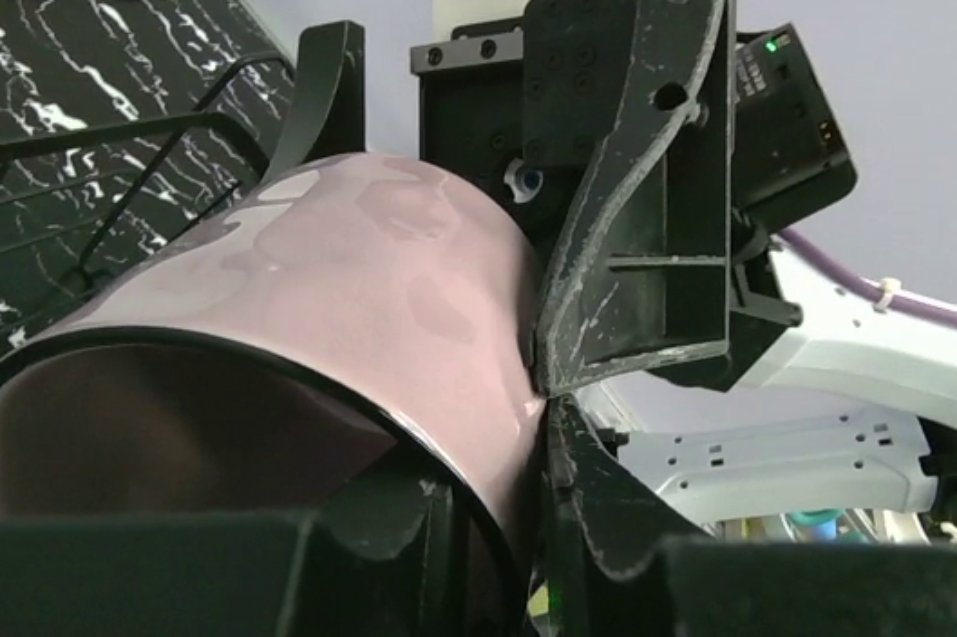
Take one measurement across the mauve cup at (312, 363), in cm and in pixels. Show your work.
Real size ≈ 7.3 cm
Edges: (75, 313), (542, 412)
Apparent size = √((542 - 75)² + (412 - 313)²) = 477 px
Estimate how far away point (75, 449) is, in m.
0.12
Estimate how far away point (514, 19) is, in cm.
22.4
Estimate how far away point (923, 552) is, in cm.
3.3
